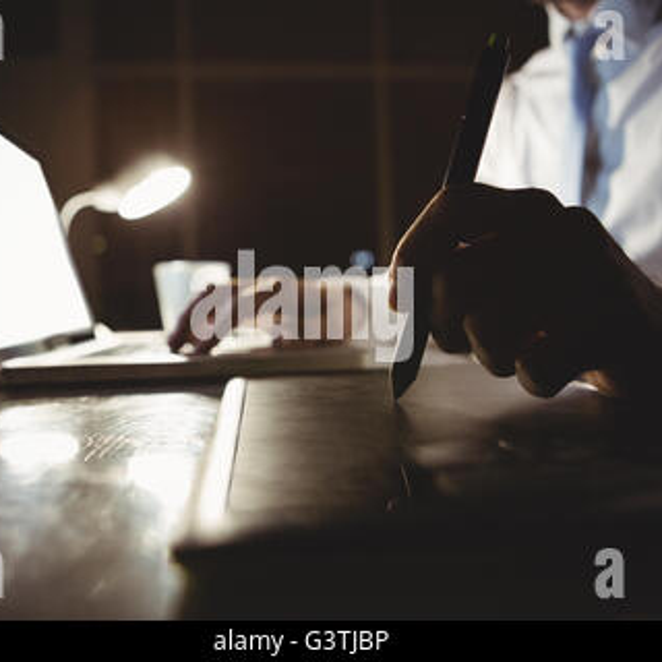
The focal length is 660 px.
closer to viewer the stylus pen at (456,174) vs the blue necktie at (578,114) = The stylus pen.
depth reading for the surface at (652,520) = 151mm.
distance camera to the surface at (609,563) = 146mm.
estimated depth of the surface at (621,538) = 147mm.
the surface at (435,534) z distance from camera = 148mm.
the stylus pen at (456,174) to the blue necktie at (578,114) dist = 428mm.
